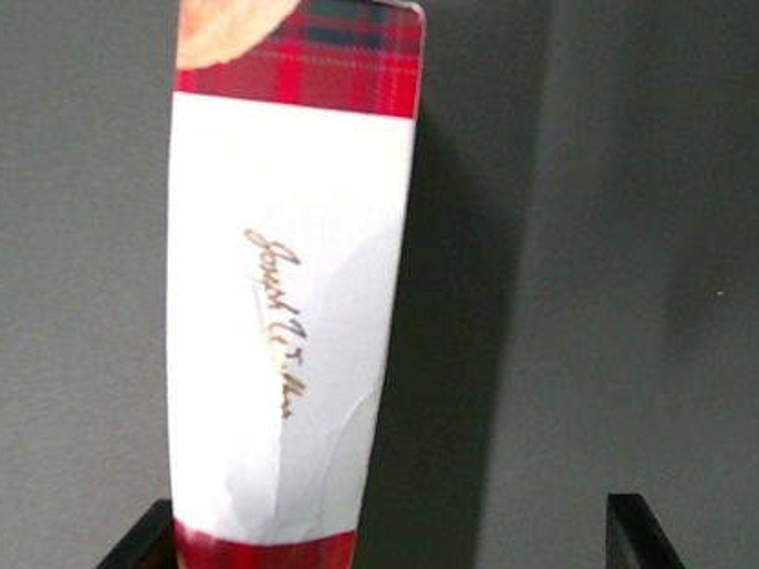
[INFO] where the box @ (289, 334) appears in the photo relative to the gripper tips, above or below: above
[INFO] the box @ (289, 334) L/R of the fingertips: left
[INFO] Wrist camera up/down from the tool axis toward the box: up
